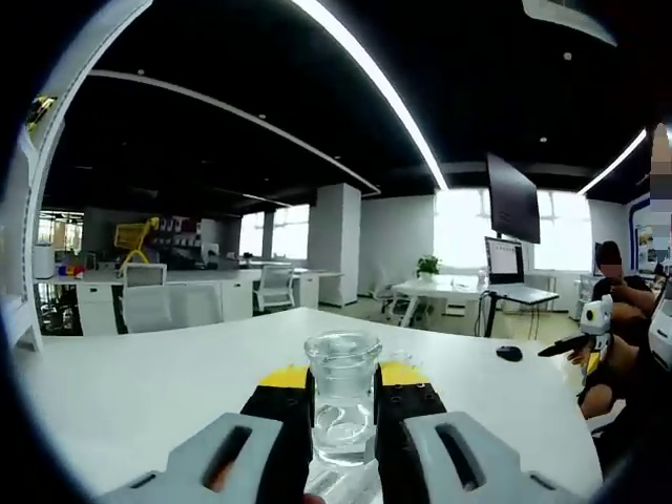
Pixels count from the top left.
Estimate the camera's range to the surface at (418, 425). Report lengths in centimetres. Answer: Somewhere near 4.9 cm.
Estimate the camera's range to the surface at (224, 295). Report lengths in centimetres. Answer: 207.2 cm, roughly.
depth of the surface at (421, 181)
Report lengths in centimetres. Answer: About 462.0 cm from the camera.
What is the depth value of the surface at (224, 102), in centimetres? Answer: Depth: 181.2 cm.
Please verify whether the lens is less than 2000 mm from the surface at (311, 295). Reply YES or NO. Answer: NO
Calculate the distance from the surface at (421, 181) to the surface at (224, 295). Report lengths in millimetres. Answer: I get 4484 mm.
